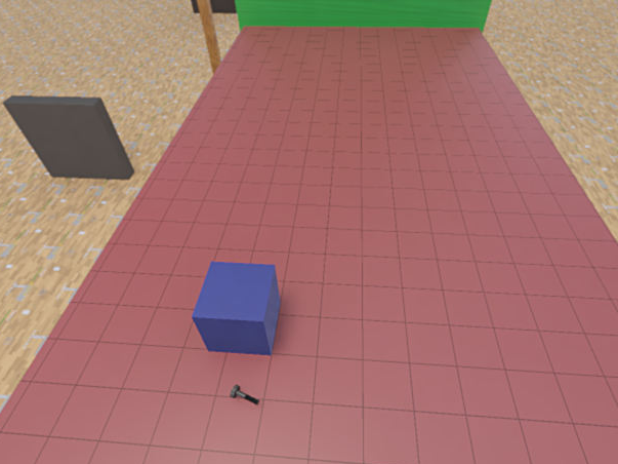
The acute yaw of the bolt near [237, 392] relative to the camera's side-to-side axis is 25°.
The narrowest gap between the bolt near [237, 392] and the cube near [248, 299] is 2.8cm.
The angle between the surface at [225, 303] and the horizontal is 0°.
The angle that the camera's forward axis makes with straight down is 45°.
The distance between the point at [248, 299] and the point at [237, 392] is 7.0cm.
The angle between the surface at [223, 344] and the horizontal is 90°.
